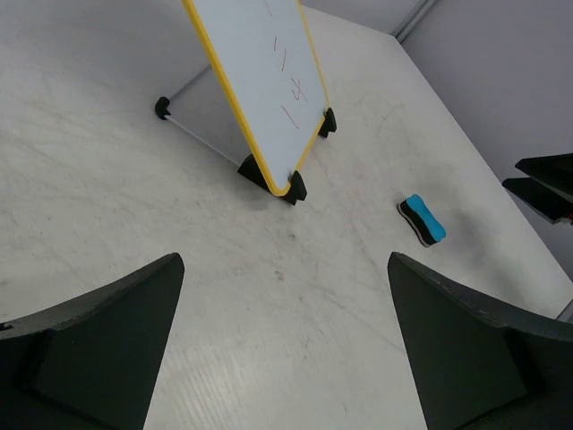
**Which is closer to the end-of-arm tool, the whiteboard @ 257,44 or the eraser @ 431,232?**
the whiteboard

**The yellow strip @ 211,54 — how far ahead of the fingertips along the approach axis? Round it.**
0.18 m

**Does the extended centerline of the gripper come within 0.02 m of the yellow strip @ 211,54?**
no

